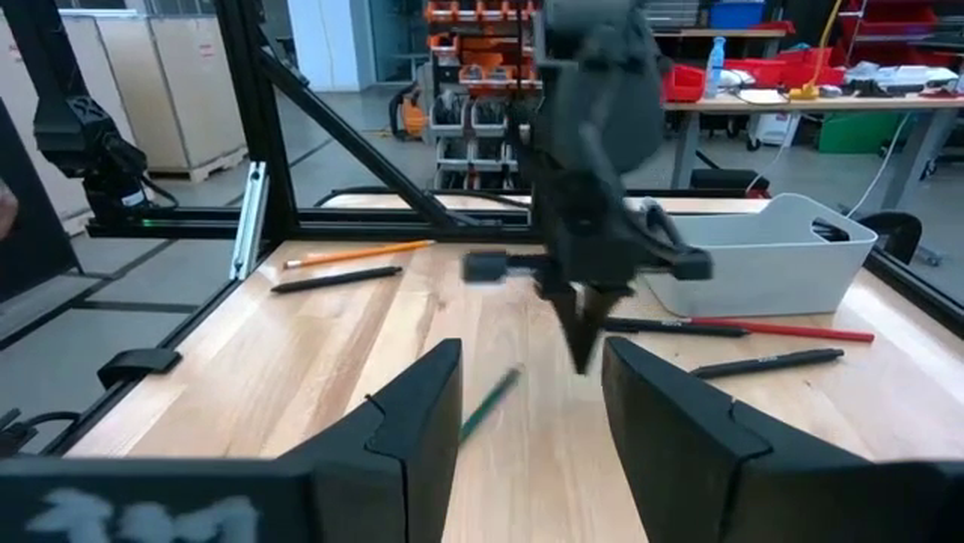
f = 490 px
Prompt: Suppose each object is pasted where the other one was. Is the black pen at 821,355 now to the right or left of the green pencil at 509,377?
Response: Left.

Prompt: Drag the white bin at 785,272 horizontally toward the nearest side edge of the frame. Which of its sides is at the back, right or left?
Response: Left.

Prompt: If you stuck a marker halfway between the black pen at 821,355 and the green pencil at 509,377, which side of the marker would the green pencil at 509,377 be on, left or right?
Response: Left.

Prompt: With pixel columns counted from the left edge, is the white bin at 785,272's column minus the centre column positive or negative?
Response: Positive.

